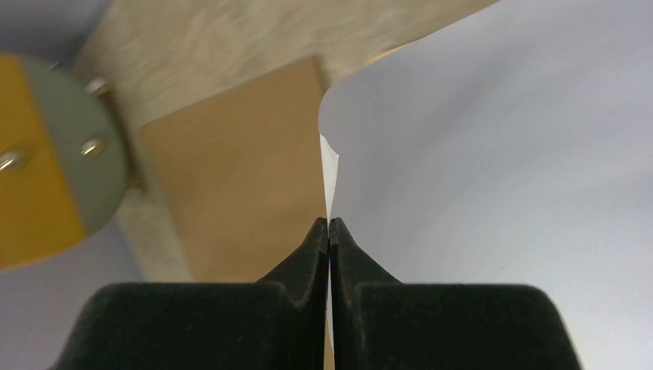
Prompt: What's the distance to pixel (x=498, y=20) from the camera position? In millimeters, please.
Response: Its depth is about 201 millimeters.

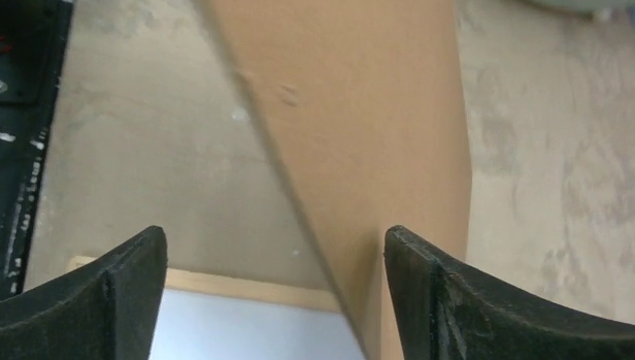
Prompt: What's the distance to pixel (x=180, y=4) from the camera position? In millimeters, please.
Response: Its depth is about 491 millimeters.

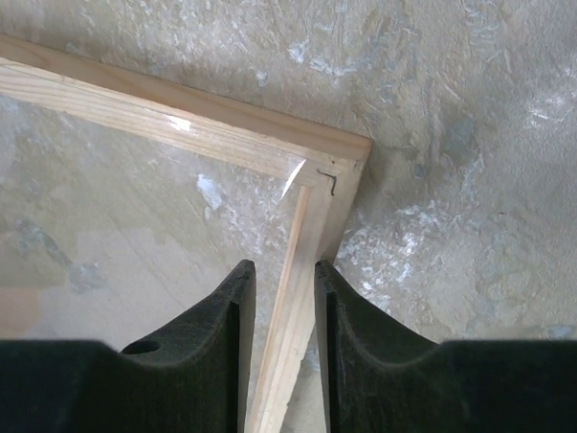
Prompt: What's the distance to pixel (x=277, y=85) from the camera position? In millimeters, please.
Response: Its depth is about 142 millimeters.

